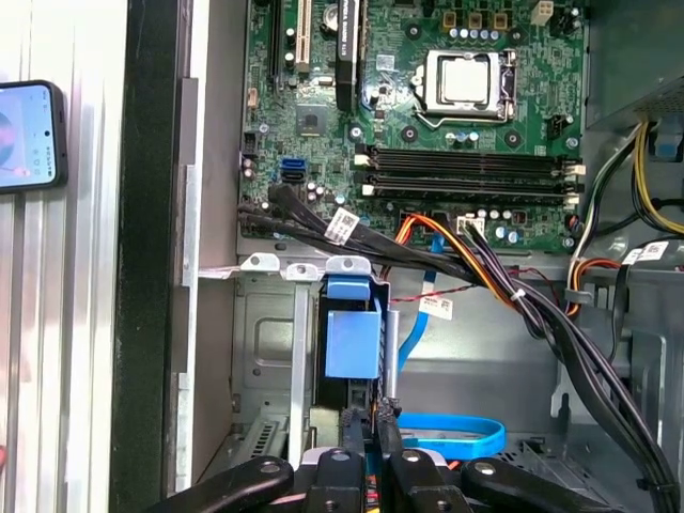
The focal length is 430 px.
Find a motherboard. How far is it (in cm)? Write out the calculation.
Location: (392, 109)
Edges: (244, 123), (581, 126)
Apparent size = sqrt((581 - 244)^2 + (126 - 123)^2) = 337 px
Physical size: about 24.3 cm
Depth = focal length * physical size / apparent size = 430 * 24.3 / 337 = 31.0 cm
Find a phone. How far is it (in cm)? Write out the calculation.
Location: (32, 106)
Edges: (33, 80), (33, 188)
Apparent size = 188 - 80 = 108 px
Physical size: about 7.9 cm
Depth = focal length * physical size / apparent size = 430 * 7.9 / 108 = 31.5 cm
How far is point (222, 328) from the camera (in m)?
0.28
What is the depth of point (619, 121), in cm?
29.2
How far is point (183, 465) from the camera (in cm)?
15.5
